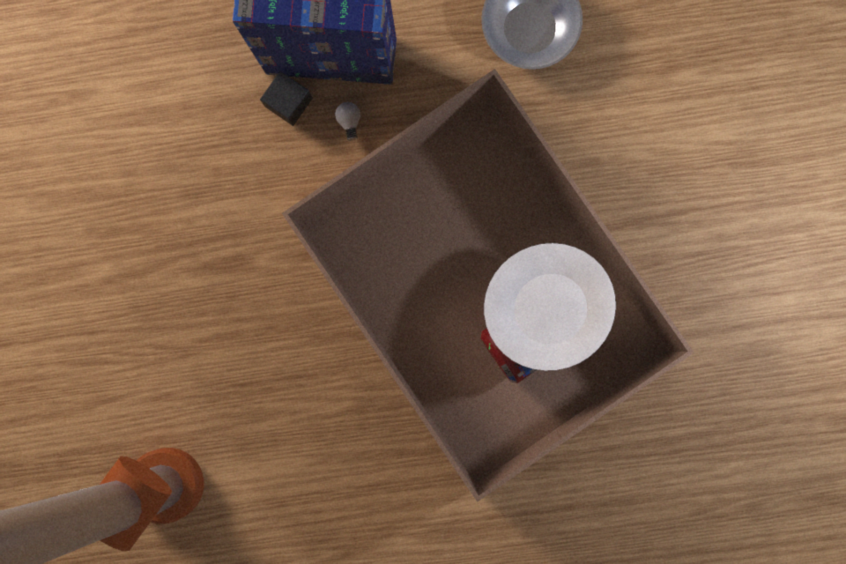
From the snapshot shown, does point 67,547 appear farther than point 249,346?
No

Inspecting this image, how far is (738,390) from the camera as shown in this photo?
1368 mm

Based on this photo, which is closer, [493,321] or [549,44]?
[493,321]

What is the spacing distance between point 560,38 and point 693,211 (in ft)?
0.90

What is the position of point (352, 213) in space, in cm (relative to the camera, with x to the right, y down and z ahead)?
(-8.9, -8.6, 139.2)

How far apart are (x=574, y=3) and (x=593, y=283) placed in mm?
361

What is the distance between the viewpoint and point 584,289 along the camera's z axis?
4.242ft

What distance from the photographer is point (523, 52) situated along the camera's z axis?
4.594 ft

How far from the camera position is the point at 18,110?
4.637ft

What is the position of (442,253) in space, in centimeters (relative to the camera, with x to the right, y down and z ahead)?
(2.5, -3.6, 138.6)

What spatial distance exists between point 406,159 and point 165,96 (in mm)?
321

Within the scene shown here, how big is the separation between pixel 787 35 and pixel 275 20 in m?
0.66

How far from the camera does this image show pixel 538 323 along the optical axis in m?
1.30

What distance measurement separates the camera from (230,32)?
1415 mm

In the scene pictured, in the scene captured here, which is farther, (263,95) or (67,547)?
(263,95)

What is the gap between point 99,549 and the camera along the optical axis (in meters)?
1.37

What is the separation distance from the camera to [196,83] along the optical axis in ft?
4.63
